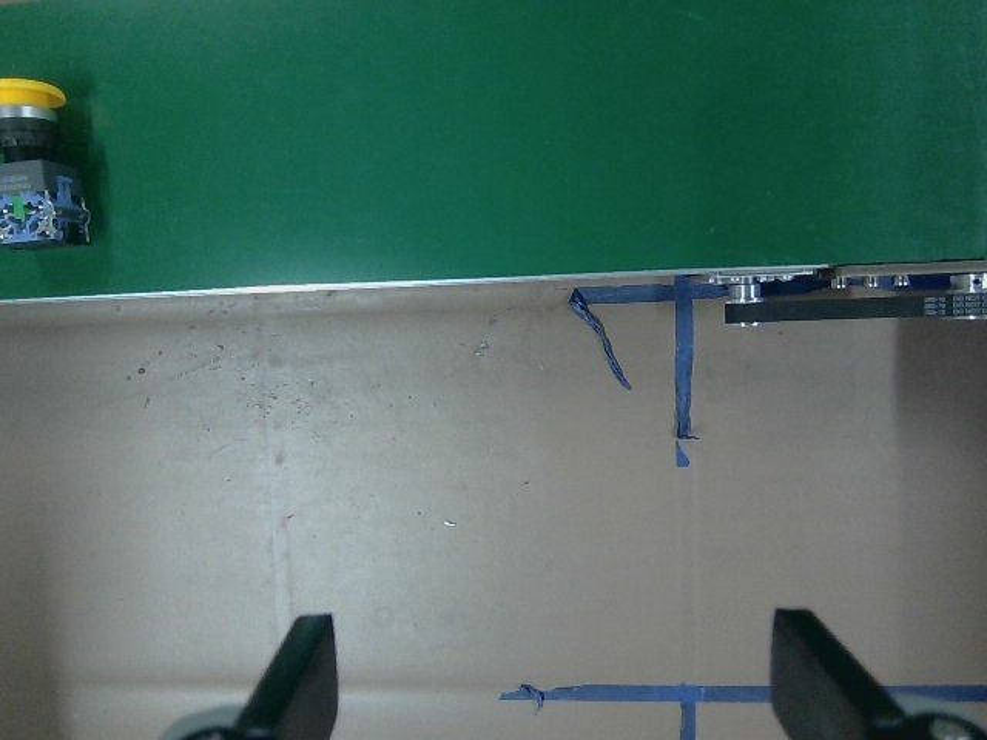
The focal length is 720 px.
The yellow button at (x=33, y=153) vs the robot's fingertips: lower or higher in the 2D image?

In the 2D image, the yellow button at (x=33, y=153) appears higher than the robot's fingertips.

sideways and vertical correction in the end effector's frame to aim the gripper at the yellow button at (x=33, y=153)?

The sideways and vertical offset from the gripper's axis to the yellow button at (x=33, y=153) is 23.6 centimeters to the left and 14.1 centimeters up.

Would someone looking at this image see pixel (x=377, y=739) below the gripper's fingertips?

Yes.

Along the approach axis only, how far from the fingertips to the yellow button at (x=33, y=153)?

Counting only the direction the gripper points, the yellow button at (x=33, y=153) is ahead of the jaw tips by 20.0 centimeters.

